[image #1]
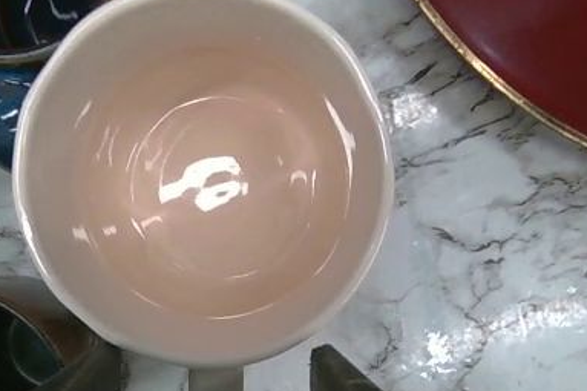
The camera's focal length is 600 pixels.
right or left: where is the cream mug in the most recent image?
left
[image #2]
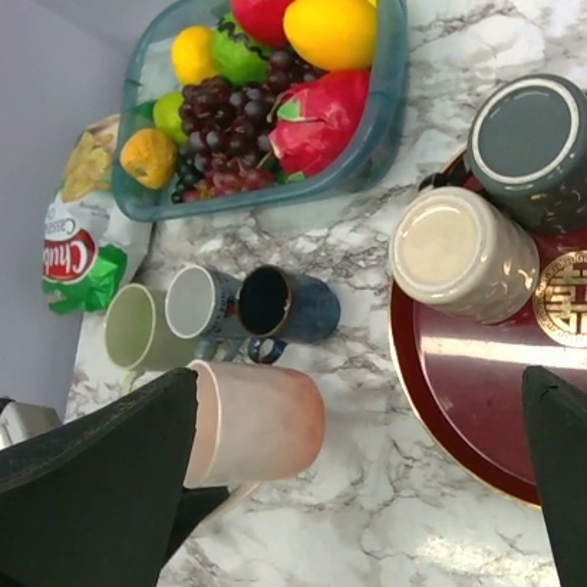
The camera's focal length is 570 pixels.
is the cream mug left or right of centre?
right
